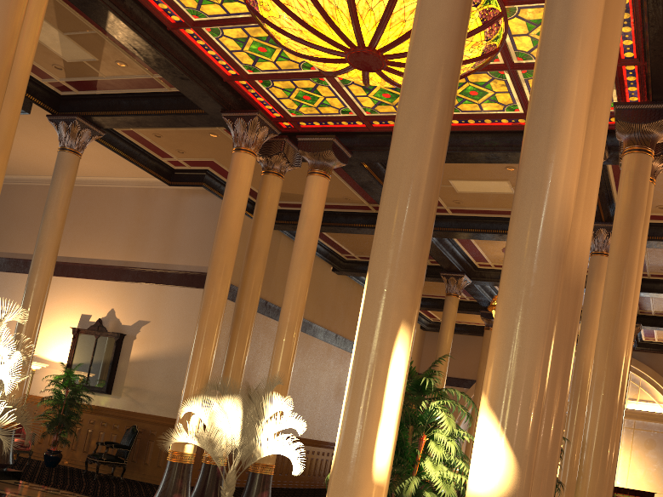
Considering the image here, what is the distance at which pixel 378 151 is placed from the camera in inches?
465

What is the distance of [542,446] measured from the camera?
443 centimetres

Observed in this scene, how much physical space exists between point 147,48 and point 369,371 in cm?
720

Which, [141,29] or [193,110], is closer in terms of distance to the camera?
[141,29]

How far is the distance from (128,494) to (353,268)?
374 inches

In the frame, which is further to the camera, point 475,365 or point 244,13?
point 475,365

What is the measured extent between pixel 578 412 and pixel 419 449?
27.3 ft

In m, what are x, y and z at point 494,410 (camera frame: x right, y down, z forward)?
(0.88, 0.86, 3.81)

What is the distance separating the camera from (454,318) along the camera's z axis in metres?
17.9

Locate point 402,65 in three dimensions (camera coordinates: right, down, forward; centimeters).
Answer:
(78, -200, 858)

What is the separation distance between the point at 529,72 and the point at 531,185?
5.59 meters

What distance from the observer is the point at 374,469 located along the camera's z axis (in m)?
4.04

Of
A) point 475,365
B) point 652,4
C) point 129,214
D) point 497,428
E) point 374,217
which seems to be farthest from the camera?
point 475,365

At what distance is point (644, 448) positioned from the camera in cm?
2274

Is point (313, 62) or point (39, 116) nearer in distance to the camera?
point (313, 62)

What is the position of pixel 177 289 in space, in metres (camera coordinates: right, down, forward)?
(-3.14, 0.88, 15.68)

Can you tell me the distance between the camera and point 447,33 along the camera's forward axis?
470cm

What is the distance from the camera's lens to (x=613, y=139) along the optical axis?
10175 millimetres

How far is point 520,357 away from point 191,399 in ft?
24.2

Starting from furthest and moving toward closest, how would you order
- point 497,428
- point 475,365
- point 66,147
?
point 475,365 > point 66,147 > point 497,428

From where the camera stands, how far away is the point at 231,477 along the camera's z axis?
1033 centimetres

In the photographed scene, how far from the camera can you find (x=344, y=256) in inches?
779

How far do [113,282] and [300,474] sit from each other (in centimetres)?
713
